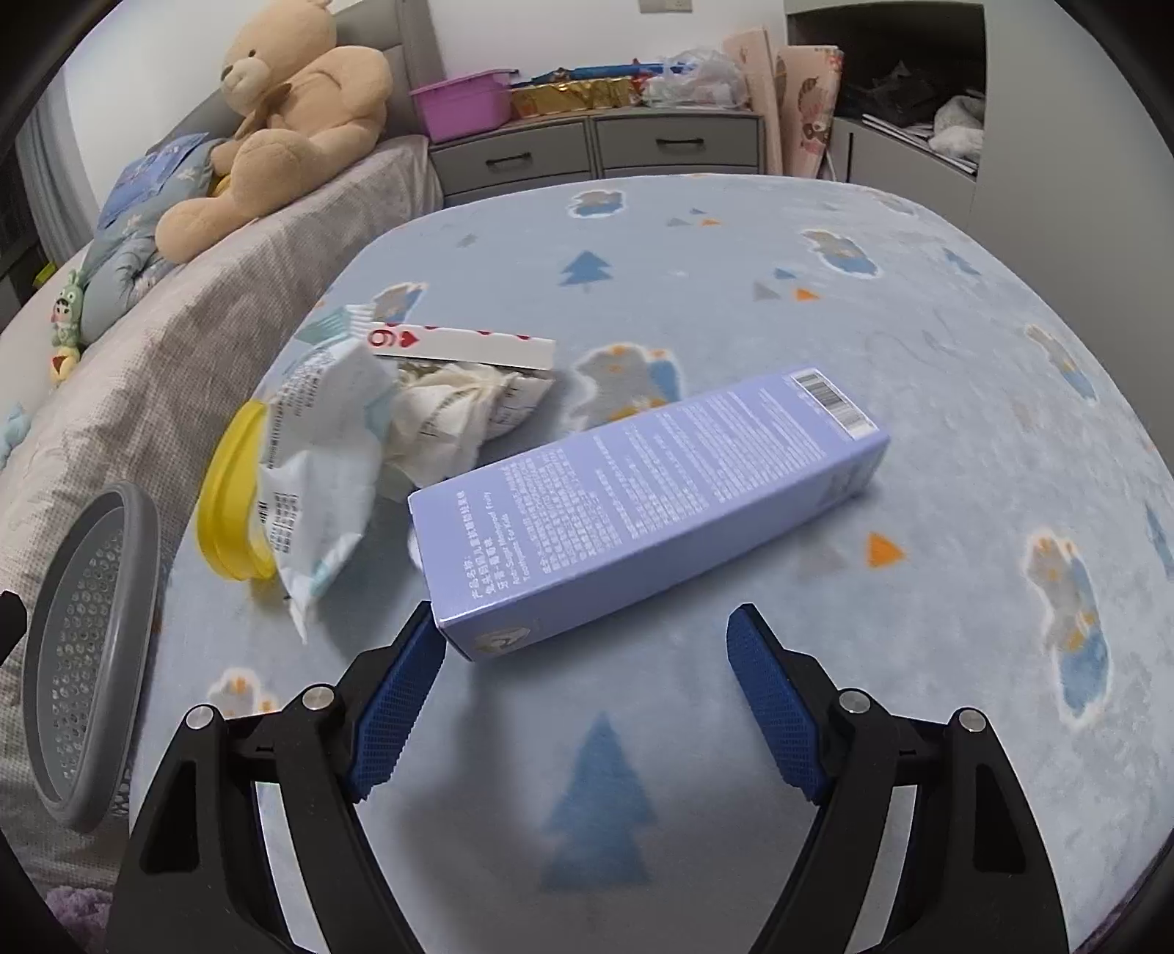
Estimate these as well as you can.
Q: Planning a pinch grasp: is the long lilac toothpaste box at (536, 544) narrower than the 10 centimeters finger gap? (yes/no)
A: yes
